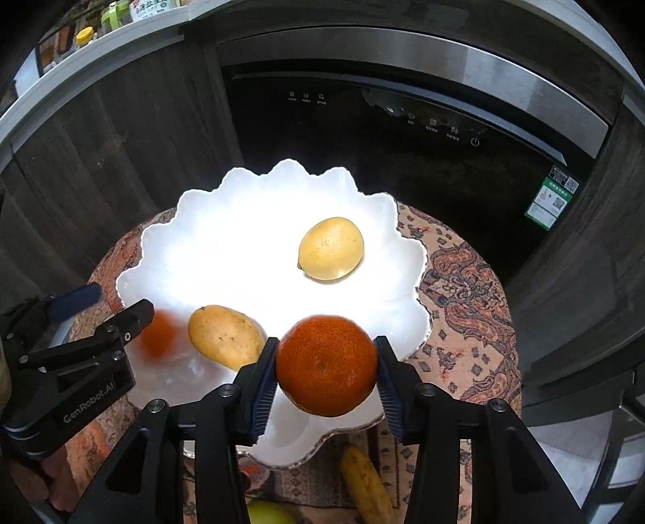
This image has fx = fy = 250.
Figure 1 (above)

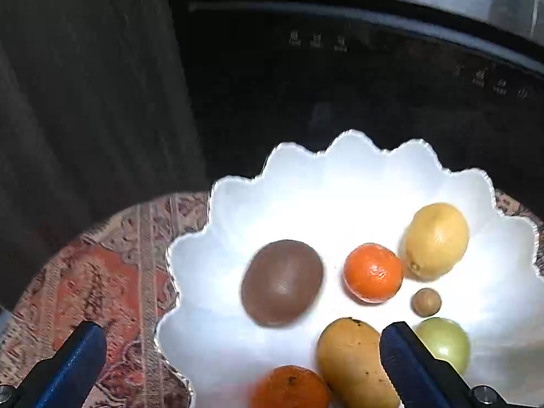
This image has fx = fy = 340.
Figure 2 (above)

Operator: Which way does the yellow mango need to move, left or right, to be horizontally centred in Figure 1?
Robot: Right.
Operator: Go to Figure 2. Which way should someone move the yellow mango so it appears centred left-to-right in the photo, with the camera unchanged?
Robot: Left.
